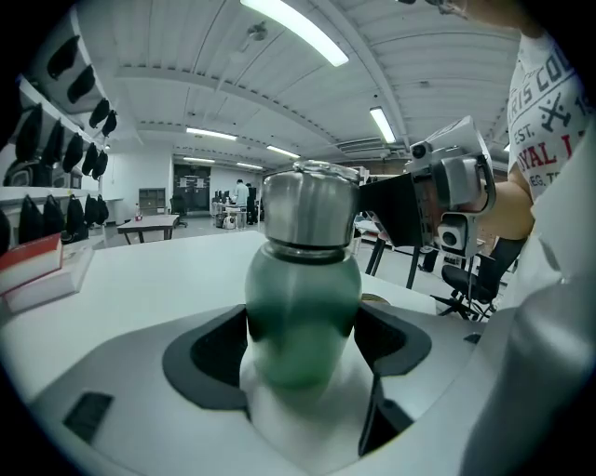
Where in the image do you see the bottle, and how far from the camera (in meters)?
(304, 315), 0.073 meters

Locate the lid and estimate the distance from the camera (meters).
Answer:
(310, 208), 0.067 meters

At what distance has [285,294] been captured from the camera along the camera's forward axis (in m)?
0.07

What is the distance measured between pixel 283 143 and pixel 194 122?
105.61 inches

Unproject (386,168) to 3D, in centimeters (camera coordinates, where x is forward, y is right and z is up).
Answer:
(337.0, 246.3, 189.5)

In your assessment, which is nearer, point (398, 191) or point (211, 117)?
point (398, 191)

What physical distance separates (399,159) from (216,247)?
4.60 metres

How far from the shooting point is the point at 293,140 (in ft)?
12.55

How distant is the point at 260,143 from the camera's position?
13.149 feet

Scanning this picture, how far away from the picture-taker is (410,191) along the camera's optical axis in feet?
0.42

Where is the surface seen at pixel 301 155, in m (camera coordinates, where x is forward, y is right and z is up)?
(4.727, 0.067, 2.933)

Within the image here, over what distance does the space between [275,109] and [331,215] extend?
10.625ft

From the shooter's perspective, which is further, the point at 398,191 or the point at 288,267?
the point at 398,191

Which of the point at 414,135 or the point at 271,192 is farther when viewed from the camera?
the point at 414,135

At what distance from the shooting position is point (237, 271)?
0.847 ft

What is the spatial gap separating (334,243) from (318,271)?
1.8 centimetres

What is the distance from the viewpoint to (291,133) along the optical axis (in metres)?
3.37

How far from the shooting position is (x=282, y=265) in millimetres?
75

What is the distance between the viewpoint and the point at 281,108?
2.22 m
